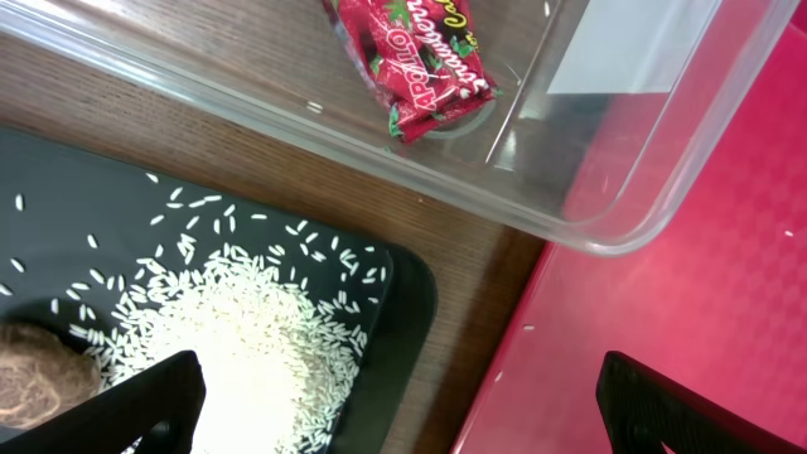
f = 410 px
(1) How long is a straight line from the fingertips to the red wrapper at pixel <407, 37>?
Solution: 117 millimetres.
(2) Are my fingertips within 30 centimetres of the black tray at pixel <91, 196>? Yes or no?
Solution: Yes.
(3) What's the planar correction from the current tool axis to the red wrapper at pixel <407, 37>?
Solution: 2 millimetres to the right, then 69 millimetres up.
